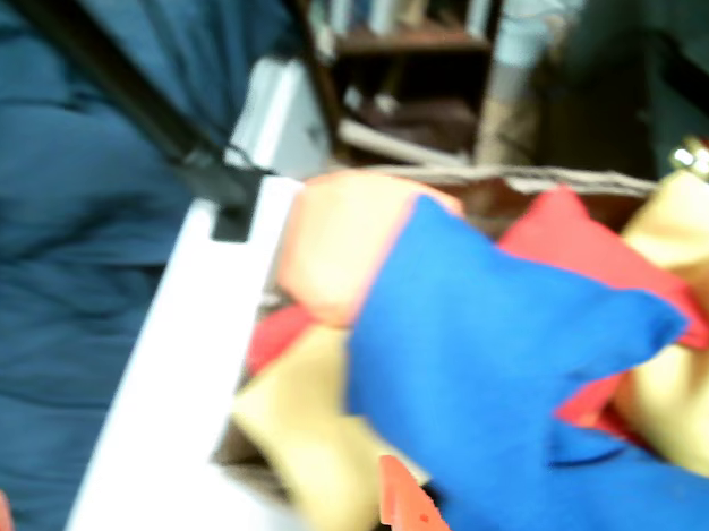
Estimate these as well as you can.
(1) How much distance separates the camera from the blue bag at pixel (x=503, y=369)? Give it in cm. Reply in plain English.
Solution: The distance from the camera to the blue bag at pixel (x=503, y=369) is 11.1cm.
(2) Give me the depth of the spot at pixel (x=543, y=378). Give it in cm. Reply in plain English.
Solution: The z-distance from the camera to the spot at pixel (x=543, y=378) is 10.7cm.
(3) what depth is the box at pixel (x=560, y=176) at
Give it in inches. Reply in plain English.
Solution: The camera is separated from the box at pixel (x=560, y=176) by 6.1in.
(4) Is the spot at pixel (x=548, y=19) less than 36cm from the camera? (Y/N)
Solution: N.
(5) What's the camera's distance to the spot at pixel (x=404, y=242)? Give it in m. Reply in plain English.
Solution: The spot at pixel (x=404, y=242) sits 0.128m from the camera.
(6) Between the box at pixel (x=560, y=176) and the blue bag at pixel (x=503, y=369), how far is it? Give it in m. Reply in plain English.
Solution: The segment joining the blue bag at pixel (x=503, y=369) and the box at pixel (x=560, y=176) has a length of 0.086m.
